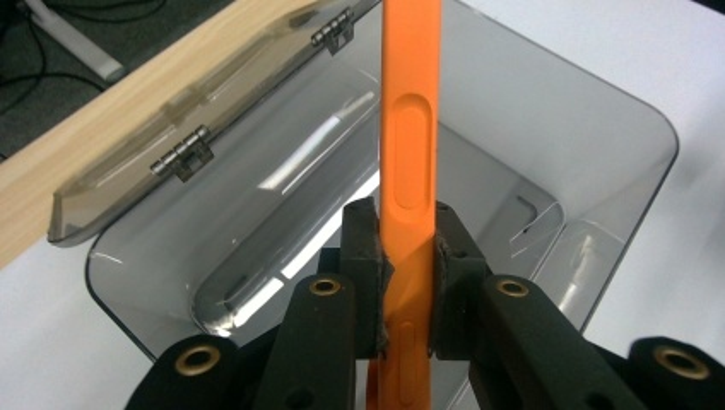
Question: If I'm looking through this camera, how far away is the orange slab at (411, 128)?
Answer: 8.3 centimeters.

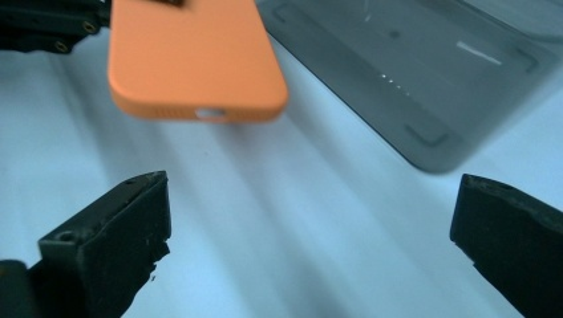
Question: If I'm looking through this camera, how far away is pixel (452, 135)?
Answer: 18.9 centimeters.

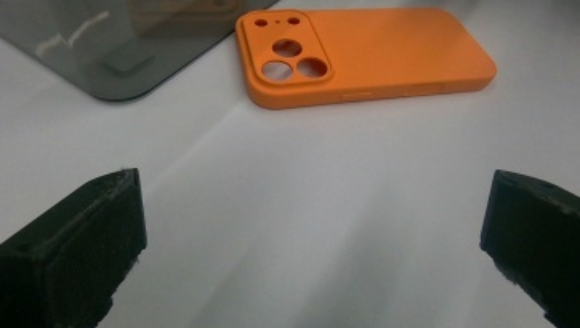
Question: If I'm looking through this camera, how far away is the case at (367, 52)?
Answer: 20.9 centimeters.

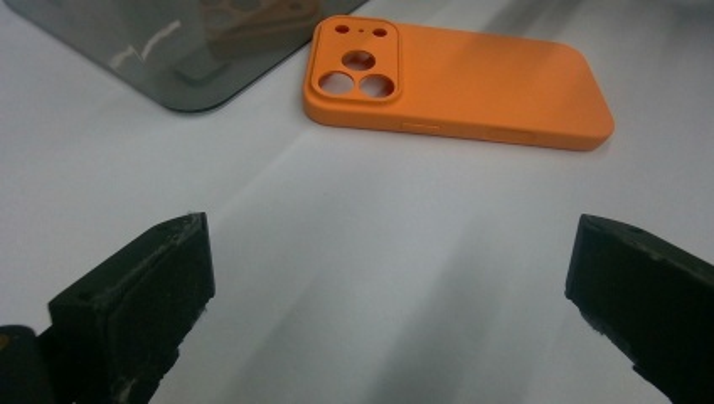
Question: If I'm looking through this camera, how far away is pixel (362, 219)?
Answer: 15.4 centimeters.

